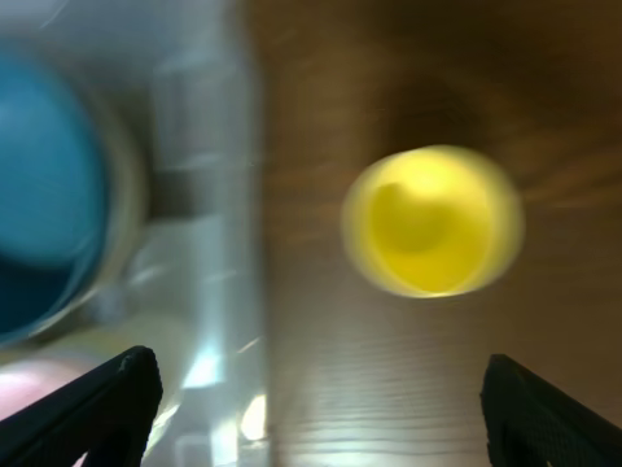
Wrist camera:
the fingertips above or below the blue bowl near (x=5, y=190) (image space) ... below
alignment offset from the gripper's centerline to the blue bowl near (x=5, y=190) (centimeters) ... 21 left / 2 down
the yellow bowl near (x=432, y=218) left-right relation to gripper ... right
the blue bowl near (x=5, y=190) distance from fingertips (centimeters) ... 29
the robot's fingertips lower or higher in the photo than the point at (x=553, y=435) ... higher
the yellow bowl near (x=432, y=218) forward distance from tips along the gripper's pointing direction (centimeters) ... 14
